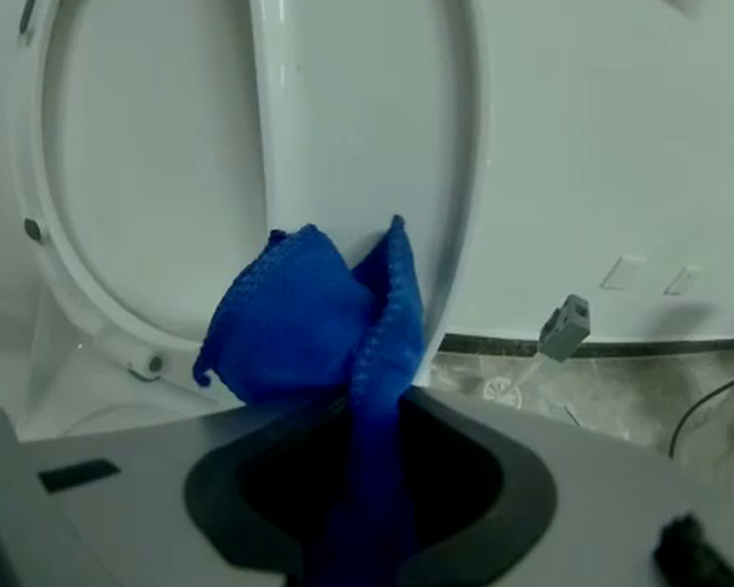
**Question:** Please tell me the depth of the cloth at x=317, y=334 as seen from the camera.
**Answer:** I'd say 4.1 inches.

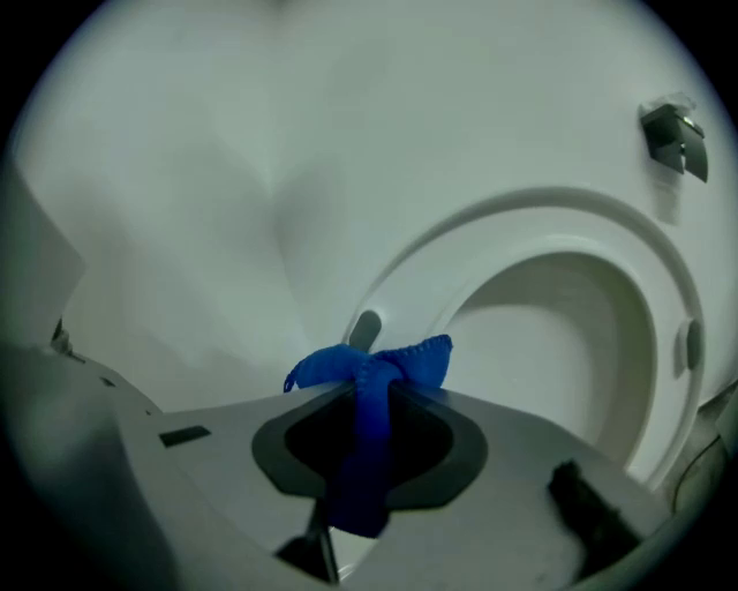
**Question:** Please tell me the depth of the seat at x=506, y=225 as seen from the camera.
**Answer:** I'd say 3.2 inches.

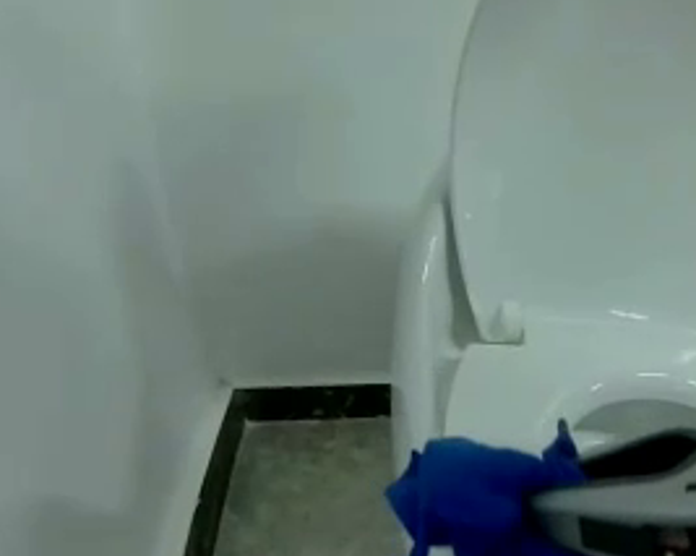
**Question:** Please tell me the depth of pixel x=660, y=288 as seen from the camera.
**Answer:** I'd say 12.0 inches.

